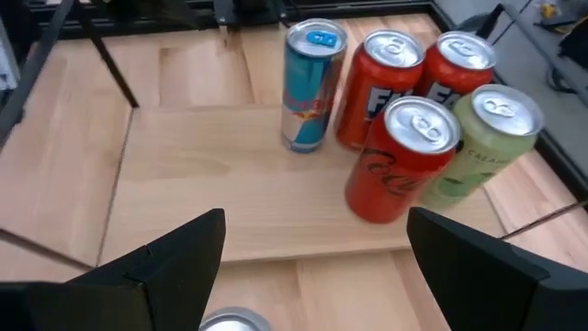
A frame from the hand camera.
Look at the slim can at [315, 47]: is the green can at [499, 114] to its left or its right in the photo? right
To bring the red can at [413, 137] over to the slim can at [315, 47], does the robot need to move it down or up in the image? up
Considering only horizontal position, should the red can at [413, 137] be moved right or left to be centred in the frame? left
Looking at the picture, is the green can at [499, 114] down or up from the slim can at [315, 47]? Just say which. down
